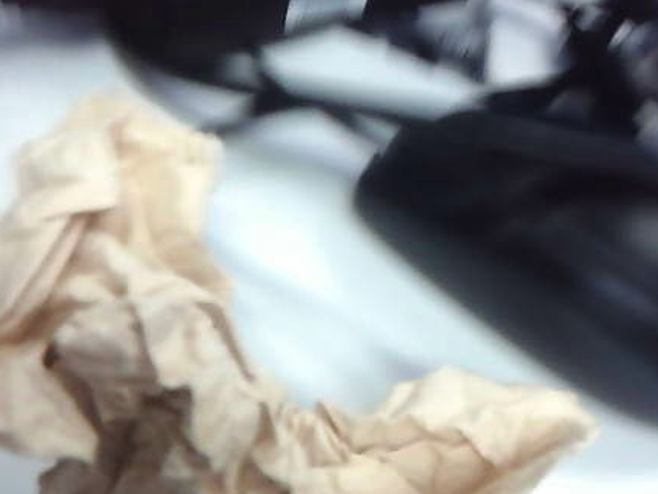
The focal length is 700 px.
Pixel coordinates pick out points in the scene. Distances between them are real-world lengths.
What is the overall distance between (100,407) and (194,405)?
0.47 inches

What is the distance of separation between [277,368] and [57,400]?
0.076 meters

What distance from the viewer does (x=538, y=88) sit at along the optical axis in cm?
25.8

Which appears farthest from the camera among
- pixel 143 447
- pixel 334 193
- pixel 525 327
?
pixel 334 193

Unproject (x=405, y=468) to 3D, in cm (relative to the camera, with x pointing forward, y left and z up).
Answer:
(9.1, -1.0, -2.9)

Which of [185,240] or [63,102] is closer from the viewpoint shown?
[185,240]

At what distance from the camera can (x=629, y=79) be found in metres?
0.249

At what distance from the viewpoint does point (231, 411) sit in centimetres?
8.1

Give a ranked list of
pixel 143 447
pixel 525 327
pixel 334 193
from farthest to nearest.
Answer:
pixel 334 193 → pixel 525 327 → pixel 143 447

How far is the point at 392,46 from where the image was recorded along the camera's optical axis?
0.748ft

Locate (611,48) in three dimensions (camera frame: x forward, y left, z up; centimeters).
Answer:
(25.8, -10.3, 7.2)

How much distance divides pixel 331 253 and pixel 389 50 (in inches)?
3.35

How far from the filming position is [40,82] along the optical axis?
0.203 meters

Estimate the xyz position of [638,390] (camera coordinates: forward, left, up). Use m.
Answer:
(0.142, -0.064, -0.029)

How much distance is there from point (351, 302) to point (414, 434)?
7.4 cm

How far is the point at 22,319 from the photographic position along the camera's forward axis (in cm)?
8.2

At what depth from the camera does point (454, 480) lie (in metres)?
0.091

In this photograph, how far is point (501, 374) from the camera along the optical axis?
158 mm

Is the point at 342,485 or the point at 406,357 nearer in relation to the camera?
the point at 342,485

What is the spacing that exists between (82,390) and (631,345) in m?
0.104

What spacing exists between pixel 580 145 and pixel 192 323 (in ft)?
0.330

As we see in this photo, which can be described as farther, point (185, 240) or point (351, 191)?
point (351, 191)

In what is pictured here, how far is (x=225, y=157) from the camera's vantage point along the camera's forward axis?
19.1 centimetres
